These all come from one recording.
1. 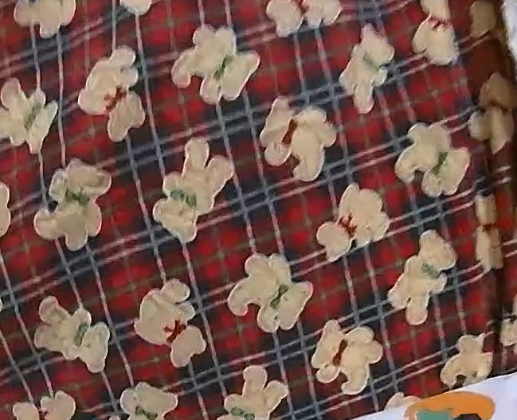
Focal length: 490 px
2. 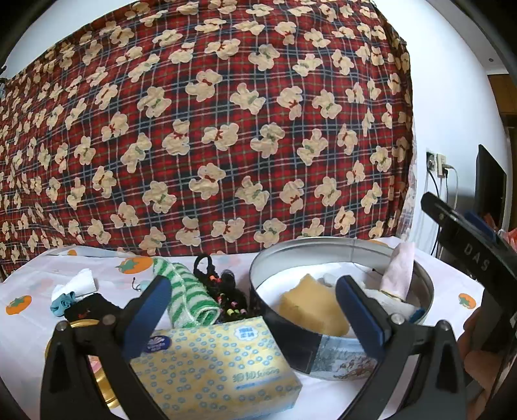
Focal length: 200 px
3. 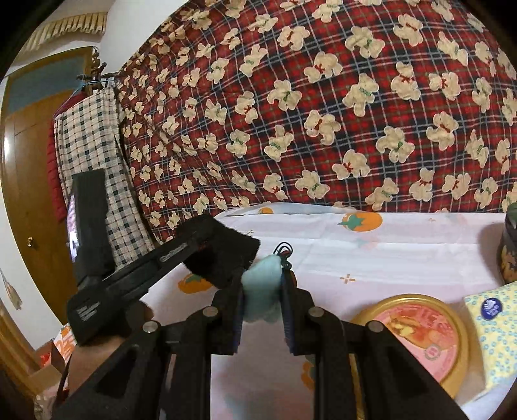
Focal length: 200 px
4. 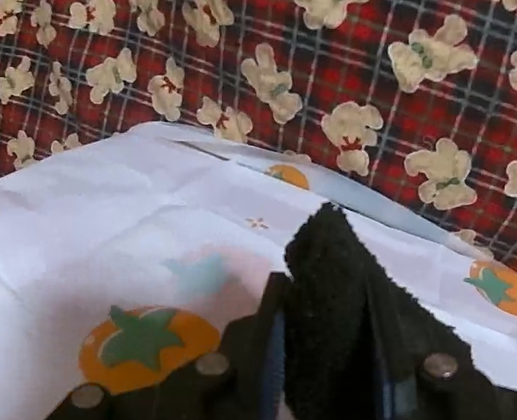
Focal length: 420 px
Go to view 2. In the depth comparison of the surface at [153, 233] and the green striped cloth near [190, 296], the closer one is the green striped cloth near [190, 296].
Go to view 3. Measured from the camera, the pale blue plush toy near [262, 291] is 11 centimeters away.
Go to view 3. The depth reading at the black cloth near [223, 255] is 20 centimeters.
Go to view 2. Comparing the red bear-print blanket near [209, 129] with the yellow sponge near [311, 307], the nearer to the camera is the yellow sponge.
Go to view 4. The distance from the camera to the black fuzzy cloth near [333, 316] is 10 centimeters.
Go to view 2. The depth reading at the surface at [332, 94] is 37 centimeters.
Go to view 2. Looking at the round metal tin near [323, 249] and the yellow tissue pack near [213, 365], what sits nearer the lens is the yellow tissue pack.
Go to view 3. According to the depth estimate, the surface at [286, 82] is 33 centimeters from the camera.
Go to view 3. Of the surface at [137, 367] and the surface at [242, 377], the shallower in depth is the surface at [137, 367].
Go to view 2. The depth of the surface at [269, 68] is 34 centimeters.
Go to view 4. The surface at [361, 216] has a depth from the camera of 41 centimeters.
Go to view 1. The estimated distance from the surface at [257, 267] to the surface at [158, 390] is 15 centimeters.
